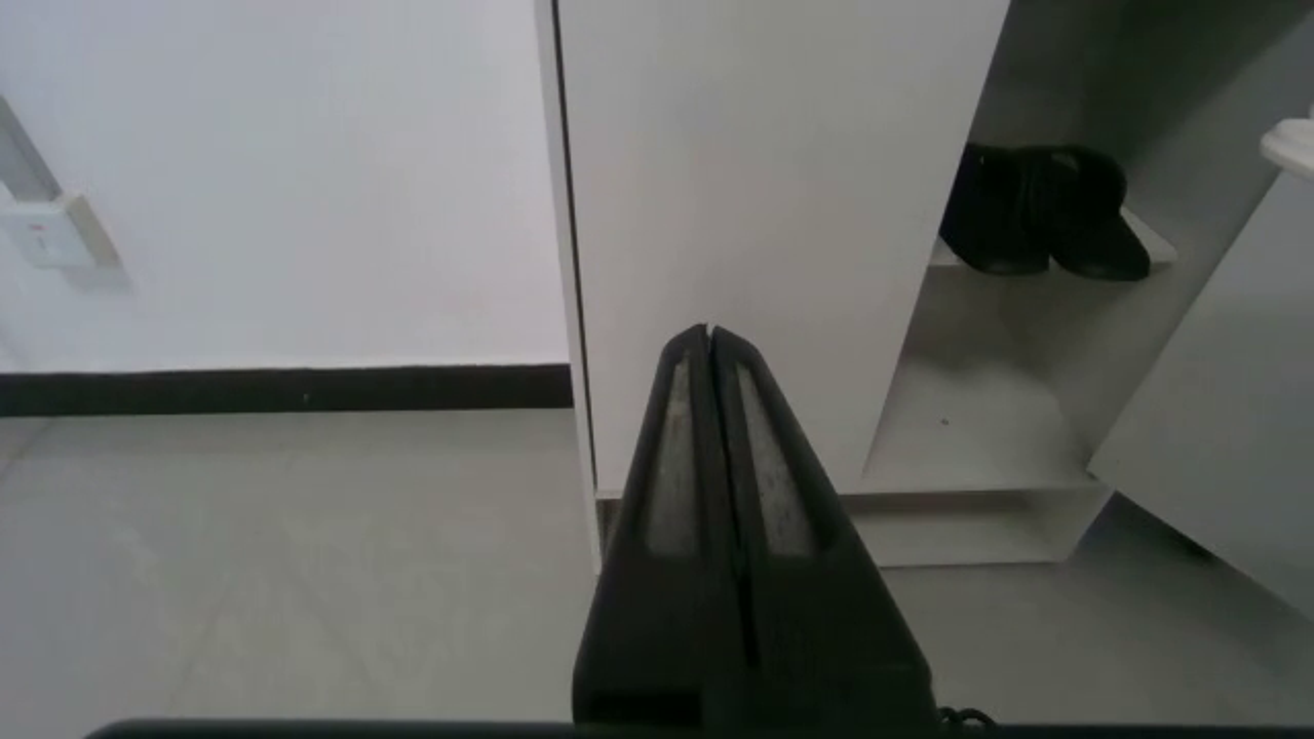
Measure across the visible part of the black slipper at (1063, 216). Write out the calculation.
Physical size ≈ 9.0 cm
Edge pixels: (1028, 220), (1120, 210)
Size in pixels = √((1120 - 1028)² + (220 - 210)²) = 93 px
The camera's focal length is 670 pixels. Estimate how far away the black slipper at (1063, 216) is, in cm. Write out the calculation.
Distance = focal length · physical size / size in pixels = 670 · 9.0 / 93 = 64.8 cm
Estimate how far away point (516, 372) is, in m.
0.963
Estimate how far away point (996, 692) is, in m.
0.720
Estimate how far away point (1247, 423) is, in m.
0.576
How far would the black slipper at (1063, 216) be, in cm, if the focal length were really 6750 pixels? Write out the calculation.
Distance = focal length · physical size / size in pixels = 6750 · 9.0 / 93 = 653.2 cm
